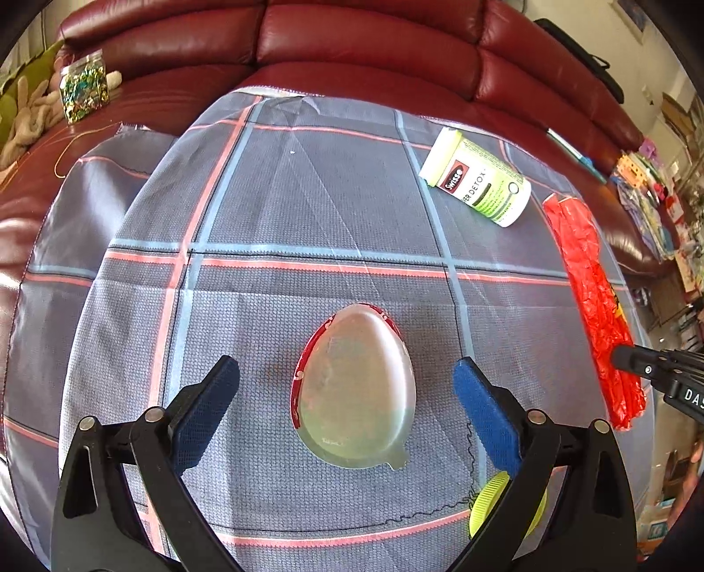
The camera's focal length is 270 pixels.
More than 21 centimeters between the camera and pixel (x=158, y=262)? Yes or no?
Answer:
No
